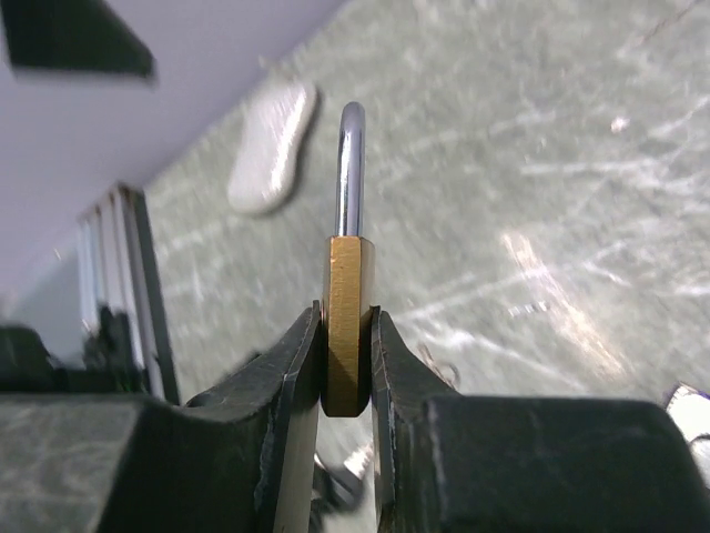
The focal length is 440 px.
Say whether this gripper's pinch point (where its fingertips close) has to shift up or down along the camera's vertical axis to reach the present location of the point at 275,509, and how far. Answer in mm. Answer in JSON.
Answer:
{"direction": "down", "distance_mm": 20}

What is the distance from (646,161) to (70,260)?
2.214 feet

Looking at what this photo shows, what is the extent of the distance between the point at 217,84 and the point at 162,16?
9.3 centimetres

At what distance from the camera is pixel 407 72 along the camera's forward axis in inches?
15.99

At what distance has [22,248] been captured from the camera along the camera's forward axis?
613mm

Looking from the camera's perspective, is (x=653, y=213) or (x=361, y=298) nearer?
(x=361, y=298)

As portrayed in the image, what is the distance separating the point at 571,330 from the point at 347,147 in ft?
0.68

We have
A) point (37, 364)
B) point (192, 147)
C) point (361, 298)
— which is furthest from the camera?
point (192, 147)

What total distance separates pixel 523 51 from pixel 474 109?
60 mm

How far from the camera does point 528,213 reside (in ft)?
1.00

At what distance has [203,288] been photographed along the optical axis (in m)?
0.45

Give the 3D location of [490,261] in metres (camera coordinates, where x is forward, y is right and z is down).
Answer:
(0.308, 0.090, -0.002)

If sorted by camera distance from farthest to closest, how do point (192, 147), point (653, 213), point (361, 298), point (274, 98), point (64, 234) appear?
point (64, 234)
point (192, 147)
point (274, 98)
point (653, 213)
point (361, 298)

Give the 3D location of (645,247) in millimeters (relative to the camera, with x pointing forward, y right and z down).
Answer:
(263, 172, -10)

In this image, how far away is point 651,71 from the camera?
0.969 ft

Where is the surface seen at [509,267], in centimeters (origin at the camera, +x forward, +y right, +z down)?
(30.0, 10.1, 0.2)

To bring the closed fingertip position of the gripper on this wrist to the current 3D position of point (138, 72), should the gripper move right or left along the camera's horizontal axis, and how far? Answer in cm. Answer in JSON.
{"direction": "left", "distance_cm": 9.6}

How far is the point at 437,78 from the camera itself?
38.6 cm

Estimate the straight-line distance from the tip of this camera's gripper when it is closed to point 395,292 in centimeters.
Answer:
19.1

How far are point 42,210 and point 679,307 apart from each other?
27.68 inches

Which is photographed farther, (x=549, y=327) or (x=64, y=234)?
(x=64, y=234)

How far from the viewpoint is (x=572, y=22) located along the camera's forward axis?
1.107 feet

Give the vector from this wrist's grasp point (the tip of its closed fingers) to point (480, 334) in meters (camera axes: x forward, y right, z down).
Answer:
(0.146, 0.085, 0.029)

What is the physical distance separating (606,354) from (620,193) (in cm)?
10.5

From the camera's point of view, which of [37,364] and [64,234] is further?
[64,234]

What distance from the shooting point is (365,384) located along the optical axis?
11.8 cm

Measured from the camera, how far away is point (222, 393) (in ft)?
0.25
